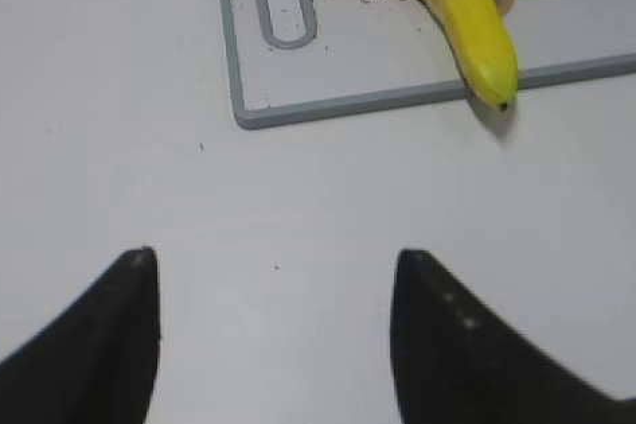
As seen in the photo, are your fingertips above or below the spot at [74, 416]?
above

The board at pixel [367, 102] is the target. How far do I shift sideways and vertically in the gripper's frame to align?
right 0.064 m and down 0.067 m

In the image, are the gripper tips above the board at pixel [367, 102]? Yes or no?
no

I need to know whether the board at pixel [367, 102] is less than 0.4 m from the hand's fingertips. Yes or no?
yes

